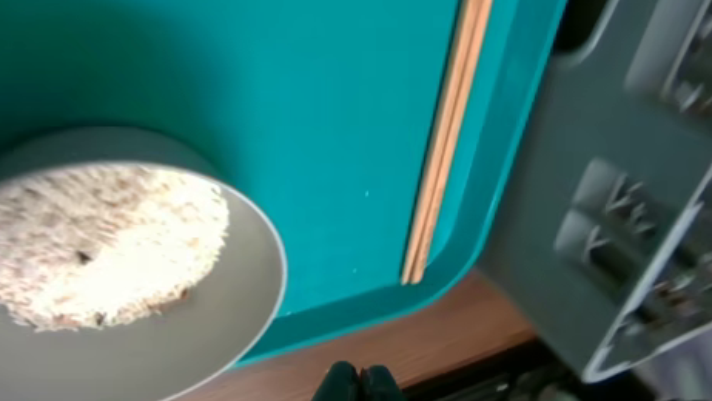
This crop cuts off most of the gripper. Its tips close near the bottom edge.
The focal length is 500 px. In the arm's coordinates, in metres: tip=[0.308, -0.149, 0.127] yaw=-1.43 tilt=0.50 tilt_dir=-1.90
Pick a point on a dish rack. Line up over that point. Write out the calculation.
Dish rack: pixel (675, 212)
Where the gripper would land: (204, 97)
Error right in the picture ~ 0.169 m
Error up in the picture ~ -0.046 m
Picture right, in the arm's axes = (cos(yaw), sin(yaw)) = (cos(-1.43), sin(-1.43)) = (0.140, -0.990)
Picture up, in the arm's axes = (-sin(yaw), cos(yaw)) = (0.990, 0.140)
Move = error right * picture right + error up * picture up = 0.169 * (0.140, -0.990) + (-0.046) * (0.990, 0.140) = (-0.022, -0.174) m
Goal = tip + move = (0.308, -0.149) + (-0.022, -0.174) = (0.286, -0.323) m
Distance to move = sqrt((-0.022)**2 + (-0.174)**2) = 0.175 m
Lined up to begin with (within 0.02 m)? 0.175 >= 0.02, so no
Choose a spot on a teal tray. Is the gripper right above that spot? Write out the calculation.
Teal tray: pixel (251, 42)
Where the gripper would land: (204, 97)
Error right in the picture ~ 0.021 m
Error up in the picture ~ 0.018 m
Picture right, in the arm's axes = (cos(yaw), sin(yaw)) = (cos(-1.43), sin(-1.43)) = (0.140, -0.990)
Picture up, in the arm's axes = (-sin(yaw), cos(yaw)) = (0.990, 0.140)
Move = error right * picture right + error up * picture up = 0.021 * (0.140, -0.990) + 0.018 * (0.990, 0.140) = (0.021, -0.018) m
Goal = tip + move = (0.308, -0.149) + (0.021, -0.018) = (0.329, -0.167) m
Distance to move = sqrt(0.021**2 + (-0.018)**2) = 0.028 m
Lined up (within 0.02 m)? 0.028 >= 0.02, so no
